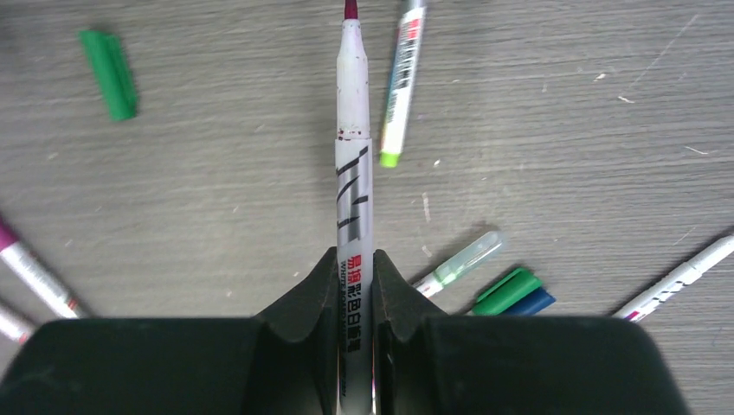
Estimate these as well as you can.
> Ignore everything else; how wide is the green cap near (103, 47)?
0.6 inches
